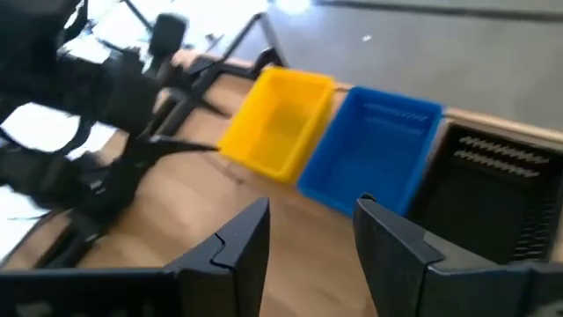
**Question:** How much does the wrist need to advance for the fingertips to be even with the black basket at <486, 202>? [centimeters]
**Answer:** Around 20.6 centimeters forward.

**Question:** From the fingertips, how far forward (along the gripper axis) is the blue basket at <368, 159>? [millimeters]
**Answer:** Around 300 millimeters to go.

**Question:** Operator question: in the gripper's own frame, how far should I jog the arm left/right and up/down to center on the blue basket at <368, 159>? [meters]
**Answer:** Aligning the claw with the blue basket at <368, 159> in gripper coordinates takes 0.109 meters to the right and 0.093 meters down.

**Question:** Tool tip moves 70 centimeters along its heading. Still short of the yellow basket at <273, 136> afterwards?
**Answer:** No

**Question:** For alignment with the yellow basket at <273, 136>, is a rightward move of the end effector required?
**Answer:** No

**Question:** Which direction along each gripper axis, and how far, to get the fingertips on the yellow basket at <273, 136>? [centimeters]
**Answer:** The TCP reaches the yellow basket at <273, 136> after a tool-frame translation of 3.5 centimeters to the left, 8.0 centimeters down and 38.2 centimeters forward.

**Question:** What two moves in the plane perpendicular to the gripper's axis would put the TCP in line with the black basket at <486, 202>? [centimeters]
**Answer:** To line the gripper up with the black basket at <486, 202> in its own frame, it should move 22.8 centimeters to the right and 11.3 centimeters down.

